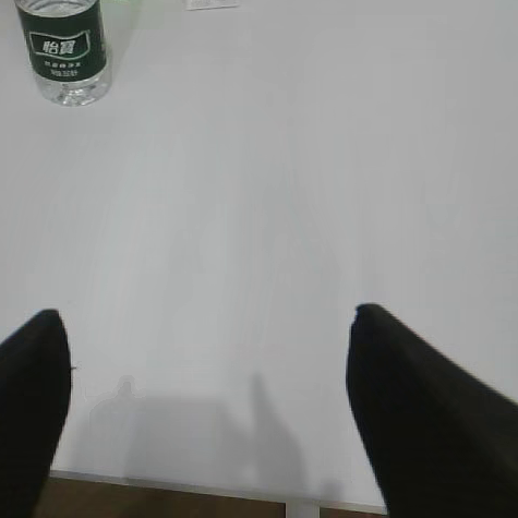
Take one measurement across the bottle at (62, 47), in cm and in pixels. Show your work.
Physical span ≈ 5.3 cm
Endpoints: (29, 53), (104, 40)
Span in pixels = √((104 − 29)² + (53 − 40)²) = 76 px
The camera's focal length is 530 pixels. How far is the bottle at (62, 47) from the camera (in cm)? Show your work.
Depth = focal length × physical span / span in pixels = 530 × 5.3 / 76 = 37.0 cm
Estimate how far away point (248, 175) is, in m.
0.381
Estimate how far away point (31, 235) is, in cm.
34.6
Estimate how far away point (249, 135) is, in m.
0.406
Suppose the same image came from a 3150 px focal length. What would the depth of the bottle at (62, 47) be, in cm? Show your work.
Depth = focal length × physical span / span in pixels = 3150 × 5.3 / 76 = 219.7 cm
